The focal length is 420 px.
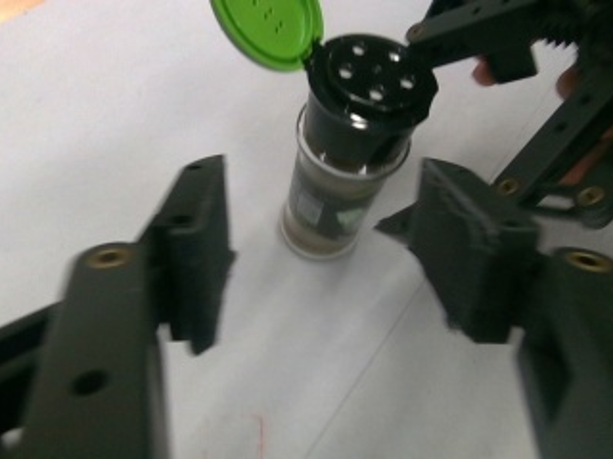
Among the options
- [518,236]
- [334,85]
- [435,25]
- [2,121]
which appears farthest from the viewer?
[2,121]

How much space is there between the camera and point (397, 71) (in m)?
0.129

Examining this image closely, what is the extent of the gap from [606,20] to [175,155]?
0.633ft

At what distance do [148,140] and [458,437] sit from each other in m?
0.214

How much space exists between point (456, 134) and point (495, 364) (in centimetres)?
14.0

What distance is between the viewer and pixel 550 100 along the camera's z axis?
291mm

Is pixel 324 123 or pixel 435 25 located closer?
pixel 324 123

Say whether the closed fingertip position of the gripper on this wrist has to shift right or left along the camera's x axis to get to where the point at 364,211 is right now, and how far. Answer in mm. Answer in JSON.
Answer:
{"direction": "right", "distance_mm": 22}

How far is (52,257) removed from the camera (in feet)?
0.632

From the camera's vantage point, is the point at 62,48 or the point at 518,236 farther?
the point at 62,48

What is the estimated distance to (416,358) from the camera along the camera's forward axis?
0.639 ft

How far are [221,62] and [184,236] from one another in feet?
0.716

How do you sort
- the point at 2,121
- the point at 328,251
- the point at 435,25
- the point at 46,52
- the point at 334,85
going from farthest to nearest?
1. the point at 46,52
2. the point at 2,121
3. the point at 328,251
4. the point at 435,25
5. the point at 334,85

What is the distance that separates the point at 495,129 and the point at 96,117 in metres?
0.244

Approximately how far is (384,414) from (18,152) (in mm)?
225

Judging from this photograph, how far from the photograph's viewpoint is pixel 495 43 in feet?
0.521

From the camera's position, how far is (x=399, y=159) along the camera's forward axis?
0.147m

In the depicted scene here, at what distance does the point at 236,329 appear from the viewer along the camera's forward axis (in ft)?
0.621

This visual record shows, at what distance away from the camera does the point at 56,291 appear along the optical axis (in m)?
0.185

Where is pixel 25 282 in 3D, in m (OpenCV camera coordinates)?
(-0.128, 0.024, 0.185)

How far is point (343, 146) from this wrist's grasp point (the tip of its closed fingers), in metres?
0.036

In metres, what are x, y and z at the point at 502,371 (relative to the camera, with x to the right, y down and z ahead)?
(0.093, 0.067, 0.197)

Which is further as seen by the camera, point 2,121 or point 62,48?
point 62,48

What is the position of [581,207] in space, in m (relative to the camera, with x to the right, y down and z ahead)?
(0.083, -0.007, 0.126)

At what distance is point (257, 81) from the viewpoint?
262 mm

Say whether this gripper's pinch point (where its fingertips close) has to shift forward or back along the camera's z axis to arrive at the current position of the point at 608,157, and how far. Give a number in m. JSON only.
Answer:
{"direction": "forward", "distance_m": 0.019}

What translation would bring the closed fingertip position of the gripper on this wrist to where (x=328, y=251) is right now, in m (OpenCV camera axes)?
(0.008, 0.015, 0.094)
